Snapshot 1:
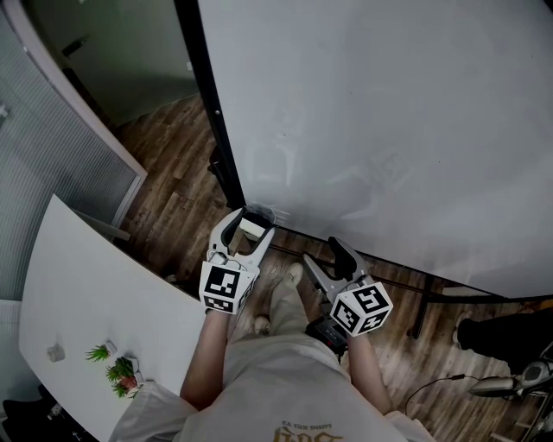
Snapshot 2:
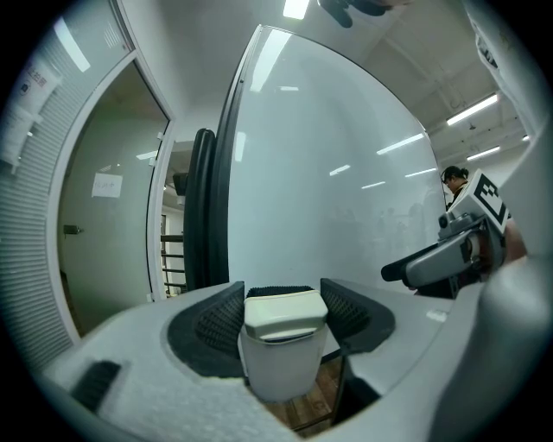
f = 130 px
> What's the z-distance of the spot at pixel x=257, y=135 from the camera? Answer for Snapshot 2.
~138 mm
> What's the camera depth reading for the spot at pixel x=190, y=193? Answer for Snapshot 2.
~102 mm
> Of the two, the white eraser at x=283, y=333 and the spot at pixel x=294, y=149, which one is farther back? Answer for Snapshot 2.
the spot at pixel x=294, y=149
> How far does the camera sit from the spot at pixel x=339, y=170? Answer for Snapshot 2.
~172 mm
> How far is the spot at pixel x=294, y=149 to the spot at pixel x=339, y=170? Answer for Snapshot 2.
~74 mm
